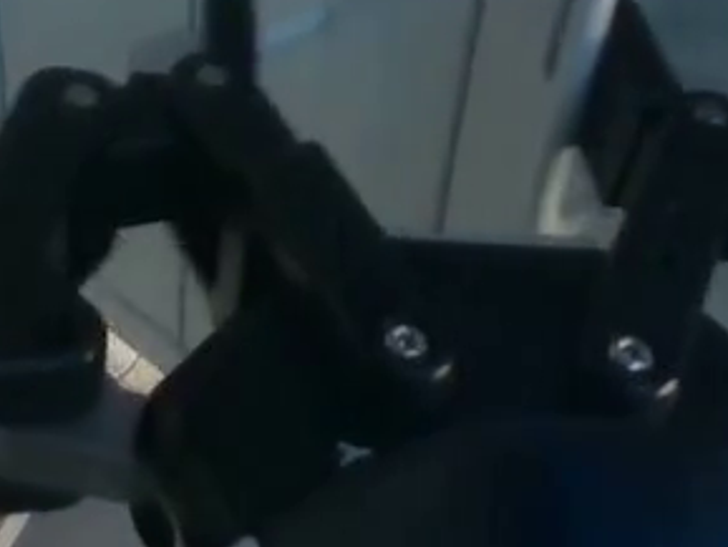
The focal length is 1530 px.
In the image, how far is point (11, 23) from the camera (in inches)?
15.84

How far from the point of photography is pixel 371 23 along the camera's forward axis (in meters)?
0.310

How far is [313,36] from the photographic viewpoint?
12.71 inches

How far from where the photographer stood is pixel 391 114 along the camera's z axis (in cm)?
31.8

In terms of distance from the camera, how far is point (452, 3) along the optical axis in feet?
0.959

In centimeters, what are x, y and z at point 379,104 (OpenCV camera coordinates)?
(0.3, -3.5, 31.9)

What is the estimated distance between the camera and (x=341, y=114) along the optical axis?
1.079 feet

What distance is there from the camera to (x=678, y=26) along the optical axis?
26.0cm

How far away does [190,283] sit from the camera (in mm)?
401

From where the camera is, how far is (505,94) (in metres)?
0.293

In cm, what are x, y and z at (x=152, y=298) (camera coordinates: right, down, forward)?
(-5.8, 0.7, 41.7)
